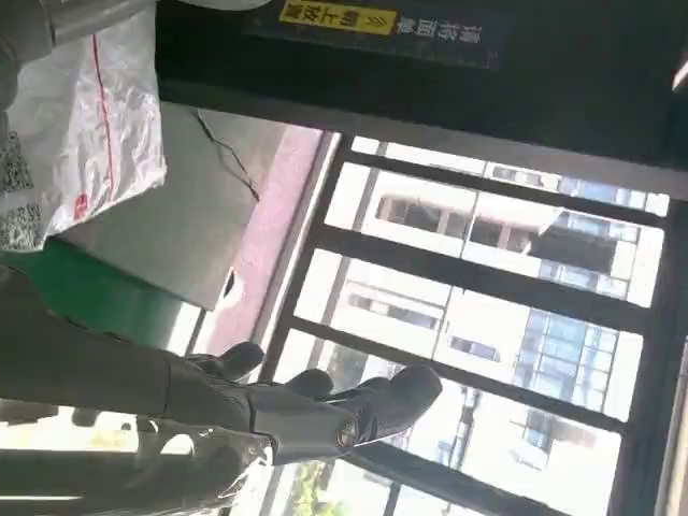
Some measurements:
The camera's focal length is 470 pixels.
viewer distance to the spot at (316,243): 3.11 meters
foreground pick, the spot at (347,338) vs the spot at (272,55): the spot at (272,55)
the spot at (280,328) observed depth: 2.93 meters
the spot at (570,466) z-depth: 2.46 meters
